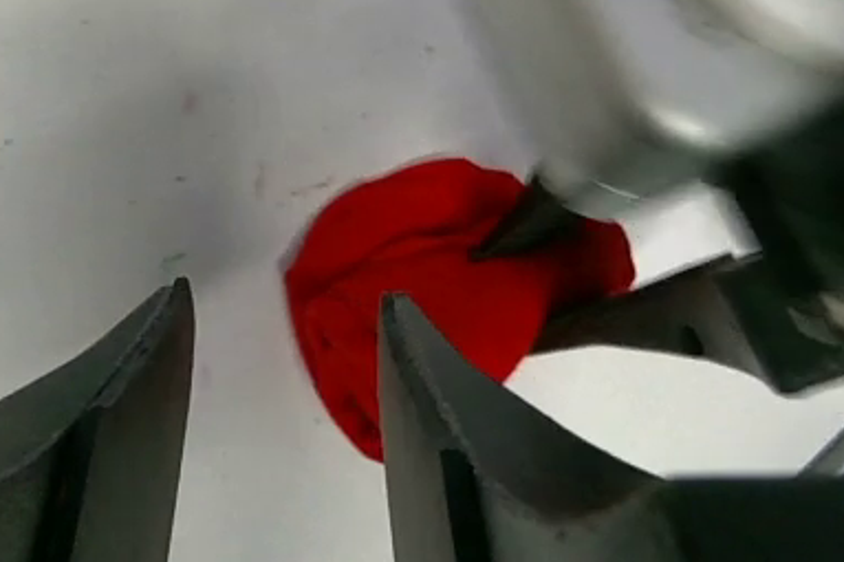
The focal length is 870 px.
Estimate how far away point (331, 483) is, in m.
0.242
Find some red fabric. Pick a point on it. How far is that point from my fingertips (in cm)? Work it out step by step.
Where the fingertips would meet: pixel (284, 309), depth ≈ 14.9 cm
Red fabric: pixel (402, 232), depth ≈ 23.0 cm
Ahead = object depth - fingertip depth = 23.0 - 14.9 = 8.1 cm
Right of the fingertips ≈ 2.8 cm
Down from the fingertips ≈ -1.1 cm
Straight-line distance = sqrt(ahead^2 + right^2 + down^2) = sqrt(8.1^2 + 2.8^2 + (-1.1)^2) = 8.6 cm
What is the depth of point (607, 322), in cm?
19.0
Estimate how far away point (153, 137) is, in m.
0.205
